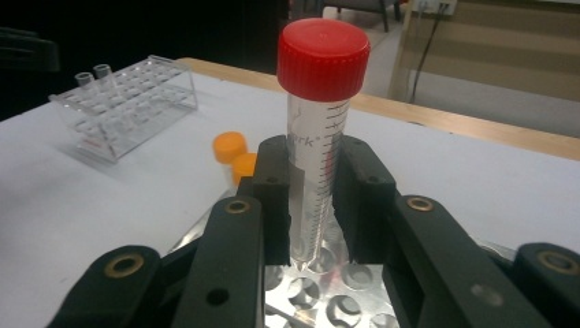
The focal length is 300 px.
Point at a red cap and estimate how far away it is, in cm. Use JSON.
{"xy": [323, 45], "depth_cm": 6.4}
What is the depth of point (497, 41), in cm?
122.6
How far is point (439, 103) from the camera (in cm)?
184.8
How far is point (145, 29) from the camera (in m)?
0.955
